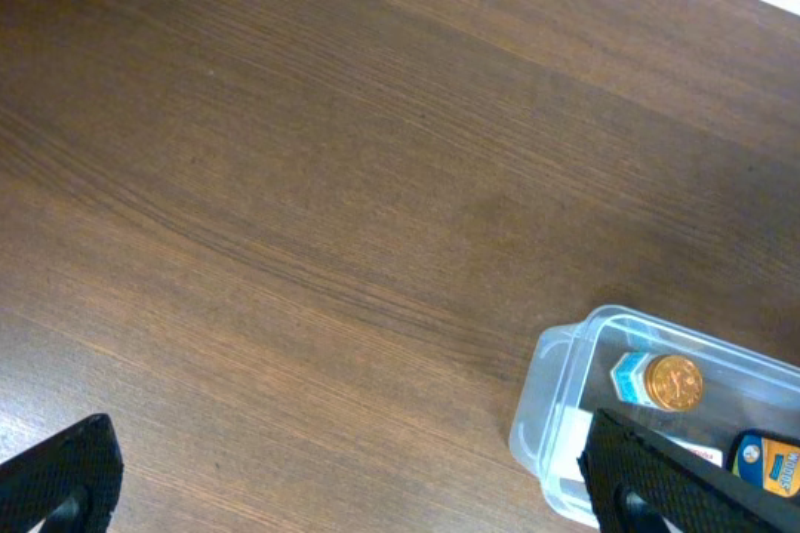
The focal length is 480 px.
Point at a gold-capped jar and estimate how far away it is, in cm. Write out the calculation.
Location: (665, 381)
Edges: (643, 383), (702, 383)
Size in pixels = 702 - 643 = 59 px
Real size ≈ 4.2 cm
Distance = focal length · real size / size in pixels = 480 · 4.2 / 59 = 34.2 cm
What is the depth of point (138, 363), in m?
0.381
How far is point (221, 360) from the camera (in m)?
0.384
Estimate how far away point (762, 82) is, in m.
0.440
